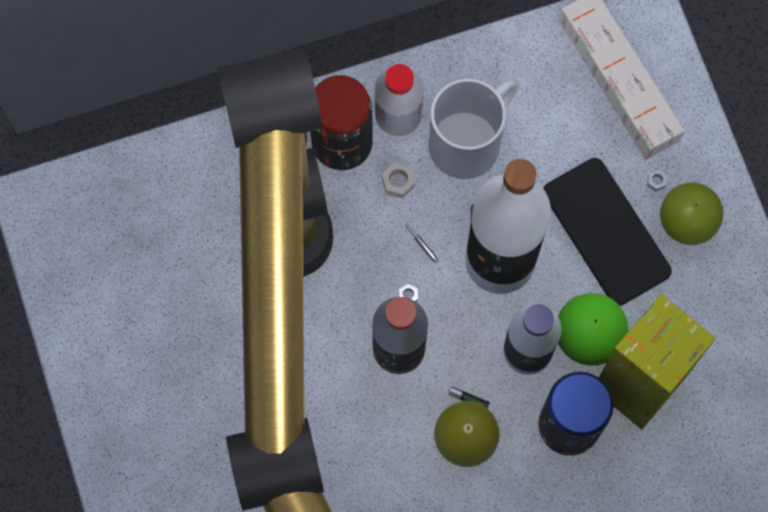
Checking: how far is the jar at pixel (343,123) from my camera right now in m? Number only. 1.94
The surface at (262,144) or the battery at pixel (467,396), farther from camera? battery at pixel (467,396)
what is distance of the surface at (310,250) to the camera
I need it in m. Number only. 2.01
What's the distance from my viewpoint to the bottle at pixel (399,335) in m? Number only. 1.88
Could you estimate how far the surface at (328,235) is from the camera in m? Number only. 2.01
Say the depth of the surface at (486,210). I need it in m. Number only. 1.83
Are the camera and the surface at (565,18) separated by more than 1 meter? Return a boolean. True
